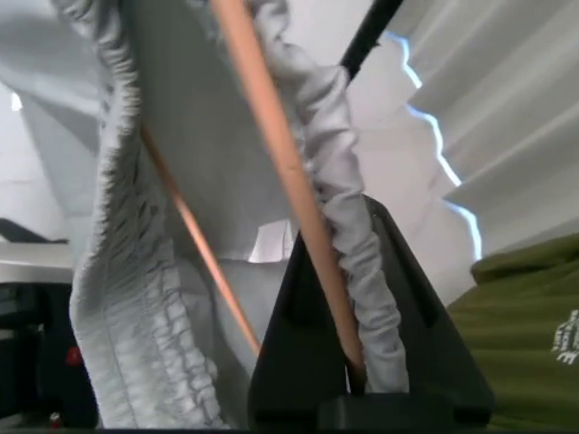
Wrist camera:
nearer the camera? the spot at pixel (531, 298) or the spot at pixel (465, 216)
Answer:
From the camera's viewpoint, the closer of the spot at pixel (531, 298) and the spot at pixel (465, 216) is the spot at pixel (531, 298).
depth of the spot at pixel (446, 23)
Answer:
Relative to the camera, the spot at pixel (446, 23) sits at a depth of 136 centimetres.
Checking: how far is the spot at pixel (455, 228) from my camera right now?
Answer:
Along the camera's viewing axis, the spot at pixel (455, 228) is 140 centimetres out.
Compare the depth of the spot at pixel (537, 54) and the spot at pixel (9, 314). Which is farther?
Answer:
Of the spot at pixel (537, 54) and the spot at pixel (9, 314), the one sitting further away is the spot at pixel (537, 54).
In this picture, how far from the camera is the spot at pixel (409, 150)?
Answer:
Seen from the camera, the spot at pixel (409, 150) lies at a depth of 146 centimetres.
